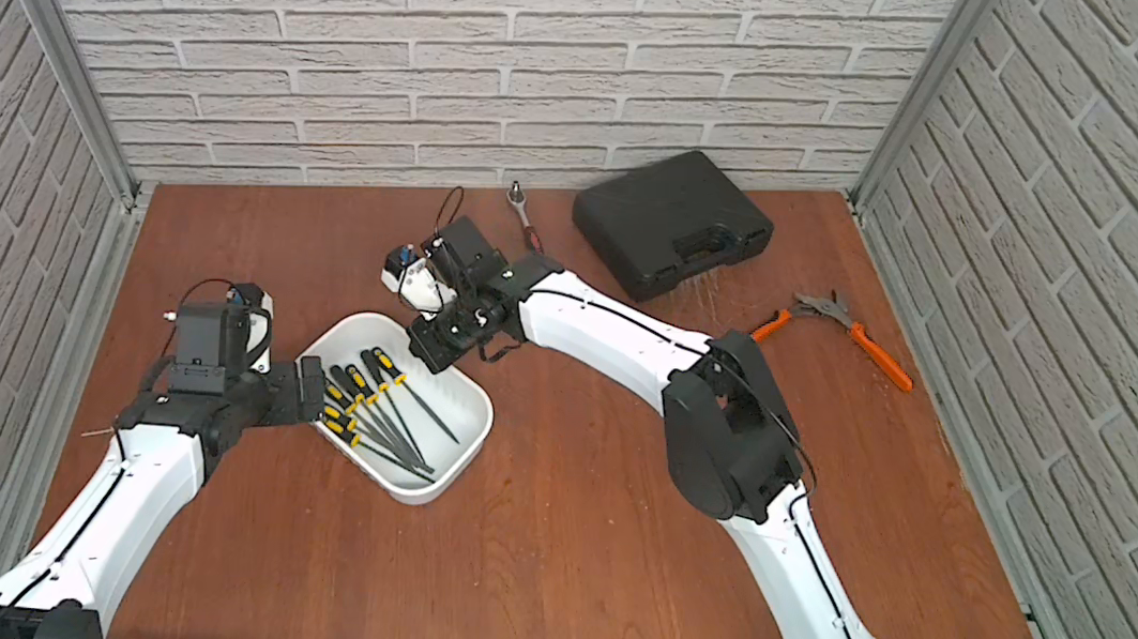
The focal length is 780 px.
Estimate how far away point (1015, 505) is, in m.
0.94
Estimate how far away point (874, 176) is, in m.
1.21
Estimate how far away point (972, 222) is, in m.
1.02
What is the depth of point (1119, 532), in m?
0.79
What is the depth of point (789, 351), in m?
1.05
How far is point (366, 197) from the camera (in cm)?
123.3
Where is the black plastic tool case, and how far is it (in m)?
(656, 228), 1.139 m
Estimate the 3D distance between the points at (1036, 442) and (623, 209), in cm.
57.5
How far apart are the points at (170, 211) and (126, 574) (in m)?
0.80
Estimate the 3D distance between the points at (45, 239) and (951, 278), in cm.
122.7
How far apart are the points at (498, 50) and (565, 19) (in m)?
0.10
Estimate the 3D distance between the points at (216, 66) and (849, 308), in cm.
95.3
